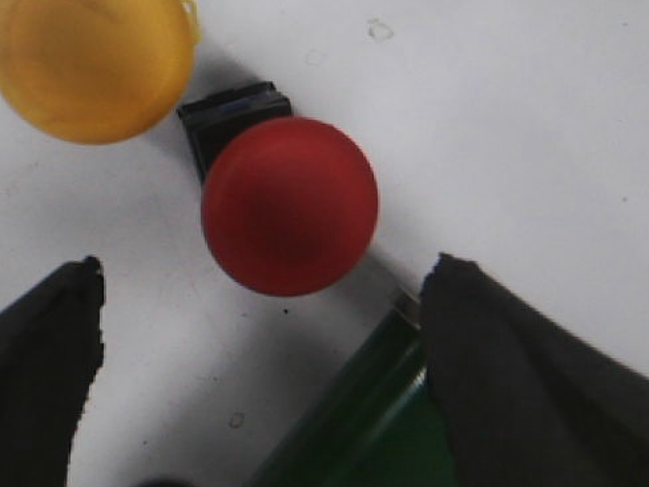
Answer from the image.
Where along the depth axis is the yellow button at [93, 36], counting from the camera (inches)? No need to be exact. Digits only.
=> 5
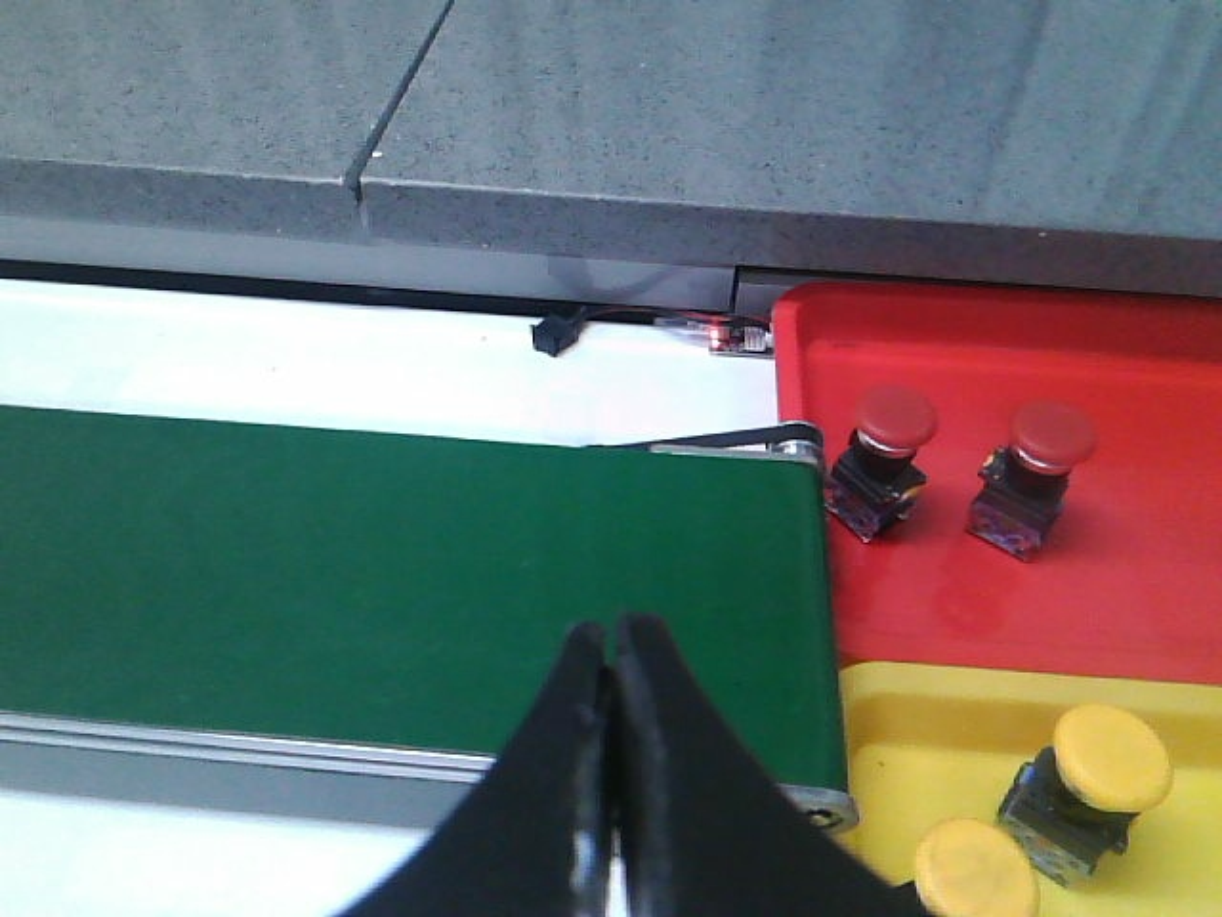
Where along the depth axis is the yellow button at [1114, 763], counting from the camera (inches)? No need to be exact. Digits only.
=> 13
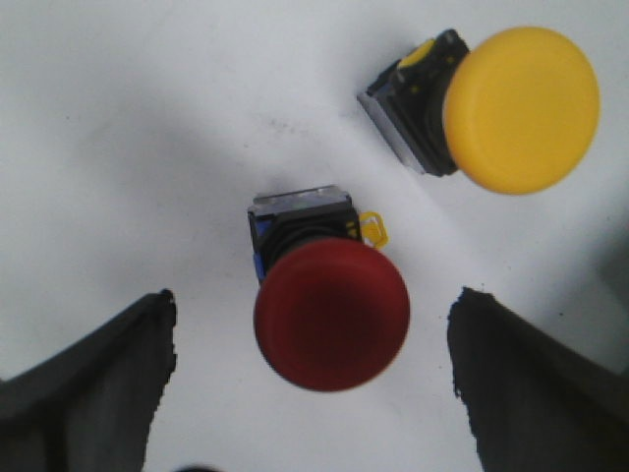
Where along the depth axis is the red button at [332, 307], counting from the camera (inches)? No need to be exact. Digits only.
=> 4
